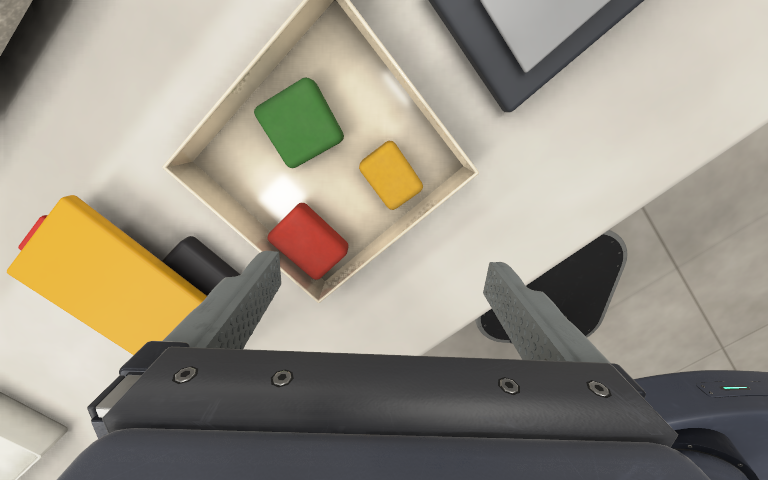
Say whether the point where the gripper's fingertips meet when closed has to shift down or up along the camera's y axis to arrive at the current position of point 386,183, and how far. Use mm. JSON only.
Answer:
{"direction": "up", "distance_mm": 82}

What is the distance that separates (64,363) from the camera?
482 millimetres

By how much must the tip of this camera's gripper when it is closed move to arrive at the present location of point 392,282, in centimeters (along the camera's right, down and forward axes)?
(1.2, 4.3, 27.0)

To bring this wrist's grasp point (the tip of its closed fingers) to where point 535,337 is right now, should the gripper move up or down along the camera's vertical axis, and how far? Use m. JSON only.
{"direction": "down", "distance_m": 0.018}

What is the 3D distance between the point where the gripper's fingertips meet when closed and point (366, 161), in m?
0.20

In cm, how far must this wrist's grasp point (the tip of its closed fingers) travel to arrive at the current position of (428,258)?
26.4

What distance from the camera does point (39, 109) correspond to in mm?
342

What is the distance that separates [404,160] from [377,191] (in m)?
0.05

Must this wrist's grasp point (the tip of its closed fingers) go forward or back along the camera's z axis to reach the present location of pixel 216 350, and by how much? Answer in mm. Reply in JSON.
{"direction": "back", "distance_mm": 91}

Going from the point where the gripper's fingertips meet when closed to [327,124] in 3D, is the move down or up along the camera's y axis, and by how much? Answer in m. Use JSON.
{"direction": "up", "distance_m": 0.139}

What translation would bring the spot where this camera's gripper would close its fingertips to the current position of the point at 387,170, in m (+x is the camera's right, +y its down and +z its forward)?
(0.004, -0.095, 0.171)

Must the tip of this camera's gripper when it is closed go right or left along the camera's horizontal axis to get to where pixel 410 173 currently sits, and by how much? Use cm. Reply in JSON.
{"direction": "right", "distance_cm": 2.9}

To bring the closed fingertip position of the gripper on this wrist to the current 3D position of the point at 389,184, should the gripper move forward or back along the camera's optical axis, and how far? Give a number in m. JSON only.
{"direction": "forward", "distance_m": 0.177}

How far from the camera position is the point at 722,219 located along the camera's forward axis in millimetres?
1235

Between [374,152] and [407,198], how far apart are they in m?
0.06

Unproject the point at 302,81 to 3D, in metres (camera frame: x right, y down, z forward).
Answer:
(-0.082, -0.159, 0.301)

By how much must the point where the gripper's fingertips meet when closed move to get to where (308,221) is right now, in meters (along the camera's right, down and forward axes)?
(-0.090, -0.040, 0.194)

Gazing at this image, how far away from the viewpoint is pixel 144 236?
0.40 m

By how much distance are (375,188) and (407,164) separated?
45 mm

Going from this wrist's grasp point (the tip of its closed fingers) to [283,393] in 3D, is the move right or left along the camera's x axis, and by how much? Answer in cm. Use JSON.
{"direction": "left", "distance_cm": 2.1}
